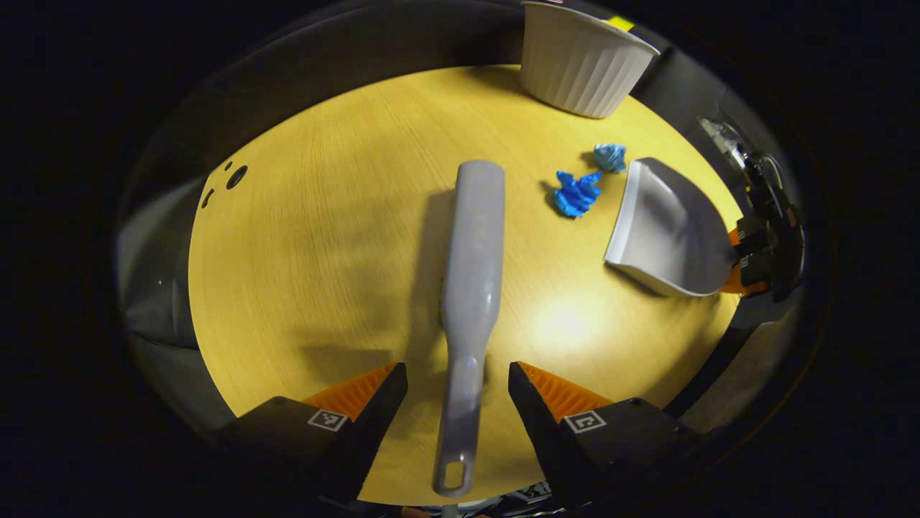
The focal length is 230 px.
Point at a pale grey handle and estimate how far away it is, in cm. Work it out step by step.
Pixel: (471, 296)
Edges: (444, 326), (491, 331)
Apparent span = sqrt((491 - 444)**2 + (331 - 326)**2) = 47 px
Actual span ~ 2.5 cm
Distance from the camera = focal length * actual span / apparent span = 230 * 2.5 / 47 = 12.2 cm
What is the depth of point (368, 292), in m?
0.17
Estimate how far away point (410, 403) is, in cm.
14.5
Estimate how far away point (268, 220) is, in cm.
18.1
